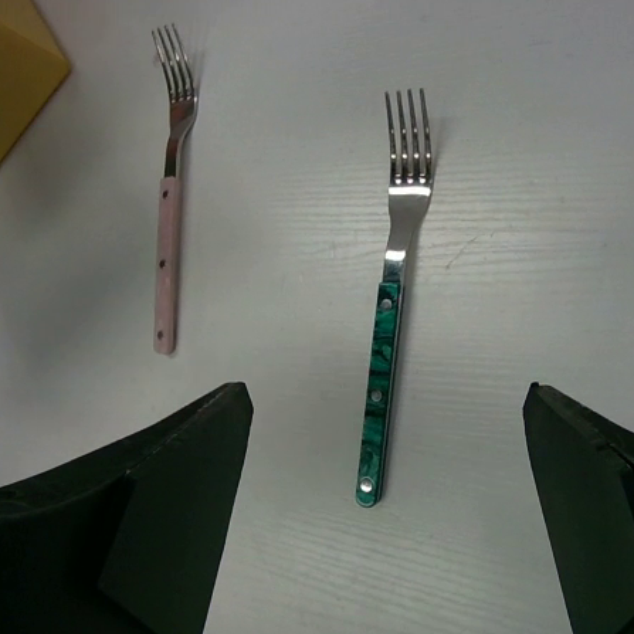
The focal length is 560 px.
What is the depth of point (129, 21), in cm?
41.4
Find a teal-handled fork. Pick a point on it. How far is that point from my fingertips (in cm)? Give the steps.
Where the fingertips would meet: at (383, 396), depth ≈ 14.9 cm
Teal-handled fork: at (409, 170), depth ≈ 29.7 cm
Ahead = object depth - fingertip depth = 29.7 - 14.9 = 14.8 cm
Right of the fingertips ≈ 1.3 cm
Down from the fingertips ≈ -9.9 cm
Straight-line distance = √(ahead² + right² + down²) = √(14.8² + 1.3² + (-9.9)²) = 17.9 cm
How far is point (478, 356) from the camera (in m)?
0.273
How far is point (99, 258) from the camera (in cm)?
39.9
